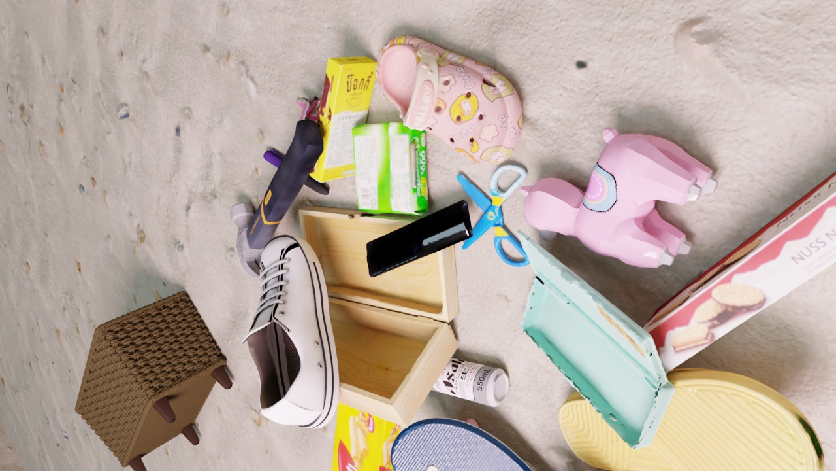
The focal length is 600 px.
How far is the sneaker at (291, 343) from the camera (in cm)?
71.2
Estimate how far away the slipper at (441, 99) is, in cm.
61.7
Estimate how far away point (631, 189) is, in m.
0.502
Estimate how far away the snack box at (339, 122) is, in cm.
72.2
